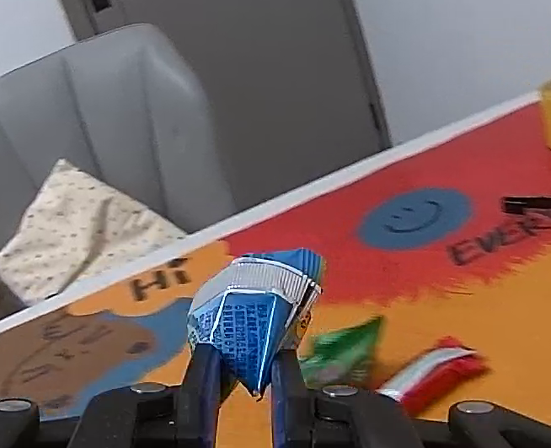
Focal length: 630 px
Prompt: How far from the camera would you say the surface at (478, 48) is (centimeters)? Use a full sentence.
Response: From the lens, the surface at (478, 48) is about 137.3cm away.

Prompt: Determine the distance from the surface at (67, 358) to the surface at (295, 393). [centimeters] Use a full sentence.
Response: The vector from the surface at (67, 358) to the surface at (295, 393) has a length of 40.8cm.

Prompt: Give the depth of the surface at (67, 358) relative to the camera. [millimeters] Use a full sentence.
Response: The estimated depth of the surface at (67, 358) from the camera is 472mm.

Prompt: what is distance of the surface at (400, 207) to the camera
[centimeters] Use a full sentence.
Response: Relative to the camera, the surface at (400, 207) sits at a depth of 51.9cm.

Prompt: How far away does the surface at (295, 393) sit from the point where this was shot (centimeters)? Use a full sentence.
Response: From the lens, the surface at (295, 393) is about 10.7cm away.

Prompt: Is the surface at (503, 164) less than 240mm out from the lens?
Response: No.

